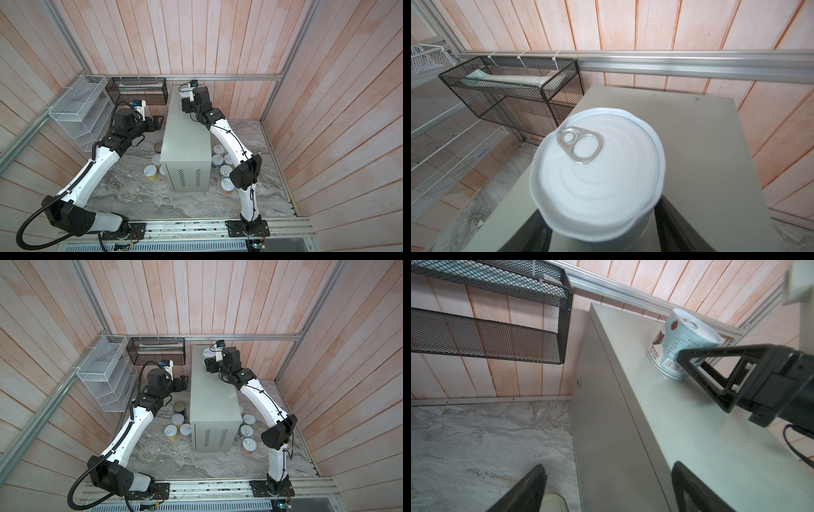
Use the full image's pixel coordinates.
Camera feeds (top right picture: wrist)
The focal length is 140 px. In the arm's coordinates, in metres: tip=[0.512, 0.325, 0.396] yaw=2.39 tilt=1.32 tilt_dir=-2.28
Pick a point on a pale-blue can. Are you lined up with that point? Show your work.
Pale-blue can: at (598, 166)
Where the gripper would land if it went straight down: (601, 204)
Offset right in the picture ≈ 0.003 m
Offset up in the picture ≈ 0.007 m
Picture right, in the arm's axes = (cos(yaw), sin(yaw)) = (cos(2.39), sin(2.39)) = (-0.731, 0.683)
Picture up, in the arm's axes = (-sin(yaw), cos(yaw)) = (-0.683, -0.731)
Move = offset right × picture right + offset up × picture up = 0.003 × (-0.731, 0.683) + 0.007 × (-0.683, -0.731) = (-0.007, -0.003) m
New position = tip + move = (0.512, 0.325) + (-0.007, -0.003) = (0.505, 0.322) m
Distance to move = √((-0.007)² + (-0.003)²) = 0.008 m
Lined up (within 0.02 m)? 0.008 < 0.02, so yes
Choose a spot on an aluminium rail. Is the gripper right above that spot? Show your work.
Aluminium rail: at (694, 63)
Where the gripper would land if it went straight down: (601, 204)
Offset right in the picture ≈ 0.149 m
Offset up in the picture ≈ 0.186 m
Picture right, in the arm's axes = (cos(yaw), sin(yaw)) = (cos(2.39), sin(2.39)) = (-0.731, 0.683)
Picture up, in the arm's axes = (-sin(yaw), cos(yaw)) = (-0.683, -0.731)
Move = offset right × picture right + offset up × picture up = 0.149 × (-0.731, 0.683) + 0.186 × (-0.683, -0.731) = (-0.236, -0.034) m
New position = tip + move = (0.512, 0.325) + (-0.236, -0.034) = (0.276, 0.291) m
Distance to move = √((-0.236)² + (-0.034)²) = 0.238 m
Lined up (within 0.02 m)? 0.238 ≥ 0.02, so no
